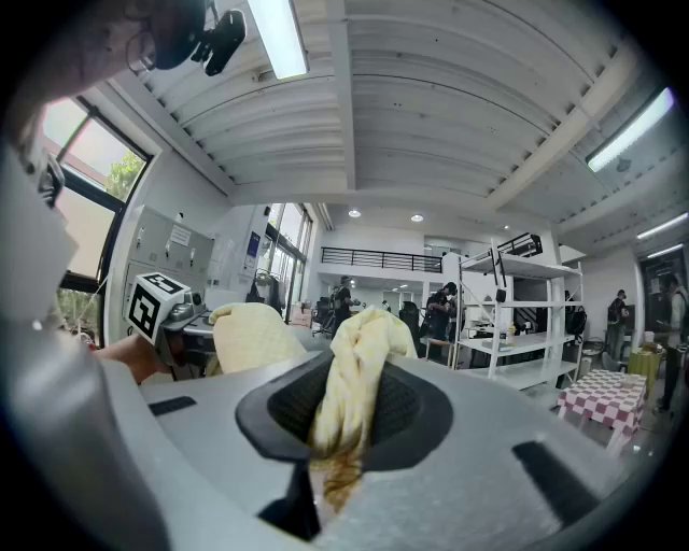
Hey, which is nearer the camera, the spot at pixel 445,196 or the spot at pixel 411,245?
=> spot at pixel 445,196
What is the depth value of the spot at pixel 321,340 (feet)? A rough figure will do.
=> 13
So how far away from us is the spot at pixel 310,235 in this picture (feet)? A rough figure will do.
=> 22
